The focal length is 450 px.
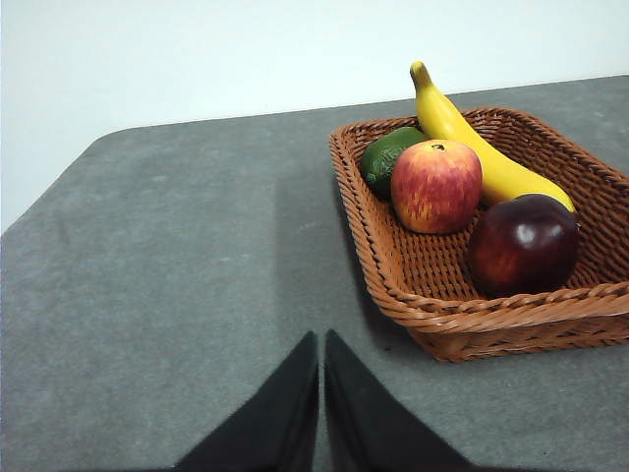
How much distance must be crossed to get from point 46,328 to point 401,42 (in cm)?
59.5

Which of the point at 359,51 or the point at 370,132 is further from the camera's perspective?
the point at 359,51

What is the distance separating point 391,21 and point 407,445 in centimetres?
68.6

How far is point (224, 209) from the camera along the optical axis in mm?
448

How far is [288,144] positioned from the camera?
1.948 feet

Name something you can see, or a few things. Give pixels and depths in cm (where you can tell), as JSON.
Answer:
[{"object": "yellow banana", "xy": [472, 143]}, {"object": "green fruit", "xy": [385, 158], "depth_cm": 38.5}, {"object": "red-orange apple", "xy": [434, 186], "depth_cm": 32.4}, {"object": "plum", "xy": [521, 245], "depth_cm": 25.8}, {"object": "brown wicker basket", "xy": [423, 285], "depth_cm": 30.9}]

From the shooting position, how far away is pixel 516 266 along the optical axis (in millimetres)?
261

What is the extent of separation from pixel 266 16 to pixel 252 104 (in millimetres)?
128

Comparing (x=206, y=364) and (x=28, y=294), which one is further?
(x=28, y=294)

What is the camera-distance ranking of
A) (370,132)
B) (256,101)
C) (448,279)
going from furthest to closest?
(256,101), (370,132), (448,279)

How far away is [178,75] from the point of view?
663 millimetres

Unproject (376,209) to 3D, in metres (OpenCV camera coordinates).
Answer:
(0.047, -0.023, 0.382)

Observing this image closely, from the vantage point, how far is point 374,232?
0.891 feet

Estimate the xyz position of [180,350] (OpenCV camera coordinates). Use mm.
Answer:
(-92, 74, 289)

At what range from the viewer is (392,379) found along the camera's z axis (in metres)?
0.257

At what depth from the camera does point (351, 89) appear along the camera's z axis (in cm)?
70.4

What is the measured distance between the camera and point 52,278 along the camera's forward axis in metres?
0.369

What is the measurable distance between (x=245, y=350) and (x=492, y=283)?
0.527 ft
